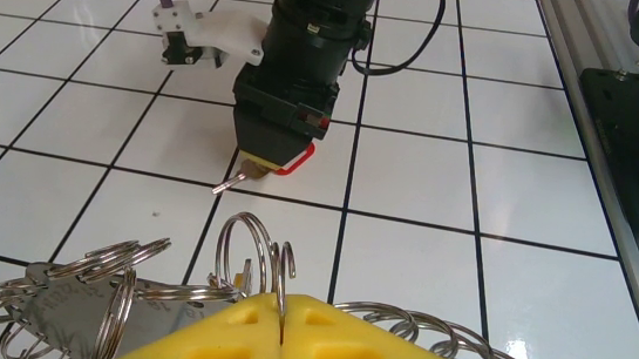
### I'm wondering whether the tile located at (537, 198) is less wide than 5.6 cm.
no

